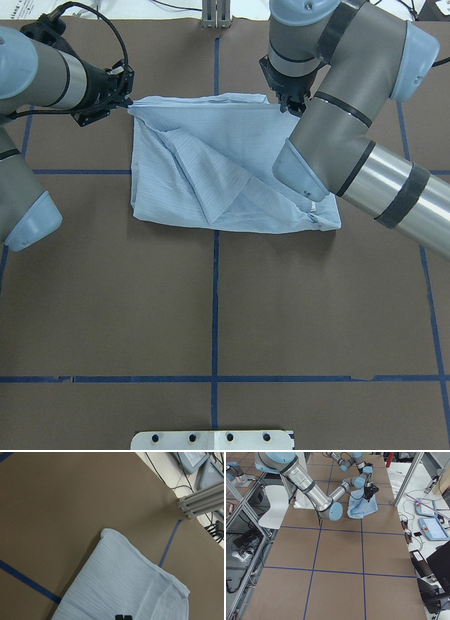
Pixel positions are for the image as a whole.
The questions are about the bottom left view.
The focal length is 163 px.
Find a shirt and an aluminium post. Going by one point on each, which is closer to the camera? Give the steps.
Shirt: at (122, 585), depth ~ 34.5 cm
Aluminium post: at (199, 501), depth ~ 43.1 cm
Depths: 34.5 < 43.1
Closer to the camera: shirt
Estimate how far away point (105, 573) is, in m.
0.329
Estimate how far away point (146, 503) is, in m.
0.428
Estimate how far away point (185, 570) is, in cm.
45.2
